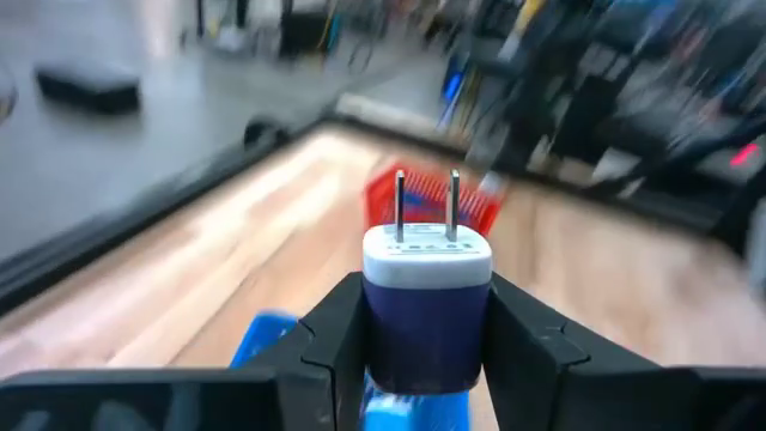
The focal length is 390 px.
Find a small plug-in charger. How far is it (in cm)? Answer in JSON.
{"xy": [426, 268], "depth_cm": 8.4}
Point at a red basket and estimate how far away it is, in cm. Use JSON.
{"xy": [426, 184], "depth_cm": 52.6}
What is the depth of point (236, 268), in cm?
39.1
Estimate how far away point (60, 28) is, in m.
3.612
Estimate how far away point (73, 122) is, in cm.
229.5
